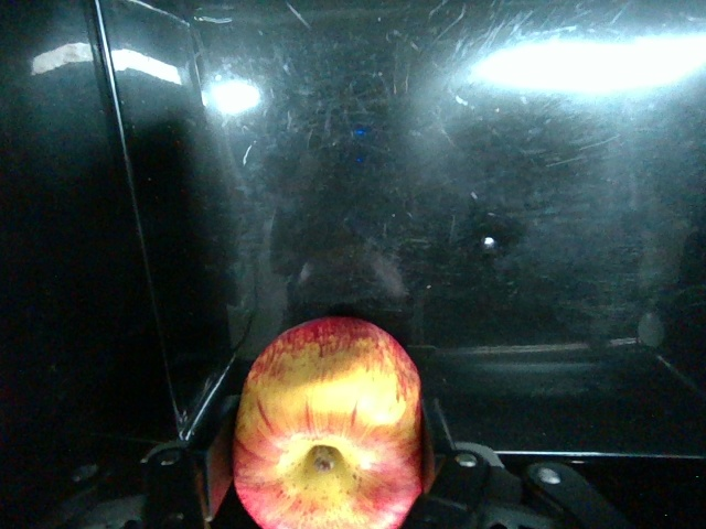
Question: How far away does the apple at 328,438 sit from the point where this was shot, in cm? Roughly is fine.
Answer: From the lens, the apple at 328,438 is about 13 cm away.

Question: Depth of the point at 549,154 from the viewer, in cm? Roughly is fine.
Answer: The distance from the camera to the point at 549,154 is 16 cm.

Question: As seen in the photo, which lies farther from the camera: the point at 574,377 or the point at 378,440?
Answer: Of the point at 574,377 and the point at 378,440, the one farther from the camera is the point at 574,377.

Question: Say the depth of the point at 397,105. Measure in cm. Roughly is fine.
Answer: Along the camera's viewing axis, the point at 397,105 is 16 cm out.

